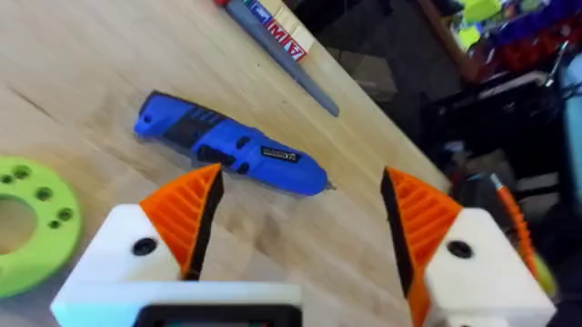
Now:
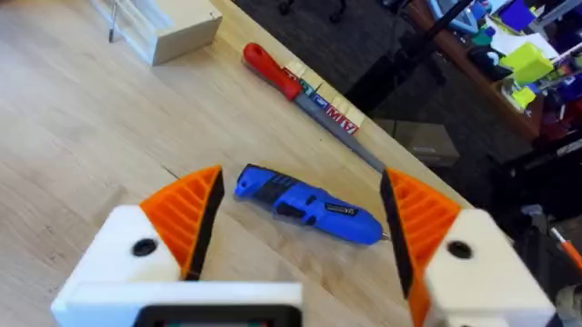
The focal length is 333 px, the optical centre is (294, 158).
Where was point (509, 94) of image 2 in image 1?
[456, 33]
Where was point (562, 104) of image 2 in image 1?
[492, 48]
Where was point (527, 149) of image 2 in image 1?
[456, 89]
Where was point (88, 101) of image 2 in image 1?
out of view
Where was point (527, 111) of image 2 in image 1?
[470, 51]
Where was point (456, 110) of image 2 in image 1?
[399, 44]
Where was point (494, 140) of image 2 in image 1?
[429, 78]
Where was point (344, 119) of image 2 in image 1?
[289, 40]
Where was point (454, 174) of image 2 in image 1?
[390, 110]
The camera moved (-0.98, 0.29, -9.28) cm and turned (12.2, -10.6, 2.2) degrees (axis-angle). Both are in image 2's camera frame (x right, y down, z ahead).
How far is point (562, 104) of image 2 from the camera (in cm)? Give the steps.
Same point in image 1: (492, 48)
Lens distortion: small
Without the rotation = (492, 48) rotated by (-12.2, 10.6, -2.2) degrees = (569, 104)
Shift in x = 569 - 562 = 7 px, too small to triangulate
Estimated depth ~ 329.8 cm
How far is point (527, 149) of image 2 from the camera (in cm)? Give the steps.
Same point in image 1: (456, 89)
Lens distortion: small
Without the rotation = (456, 89) rotated by (-12.2, 10.6, -2.2) degrees = (534, 149)
Shift in x = 534 - 527 = 7 px, too small to triangulate
Estimated depth ~ 297.8 cm
